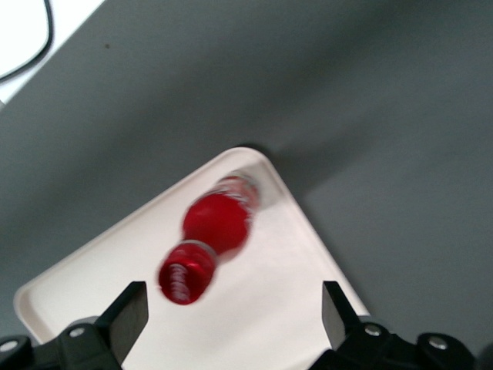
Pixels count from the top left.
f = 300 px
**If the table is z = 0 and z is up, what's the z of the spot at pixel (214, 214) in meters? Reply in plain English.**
It's 0.114 m up.

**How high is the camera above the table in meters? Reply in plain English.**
The camera is at 0.304 m.

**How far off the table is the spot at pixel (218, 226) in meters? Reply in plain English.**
Its height is 0.120 m.

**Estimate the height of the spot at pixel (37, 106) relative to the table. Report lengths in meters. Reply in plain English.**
Its height is 0.000 m.

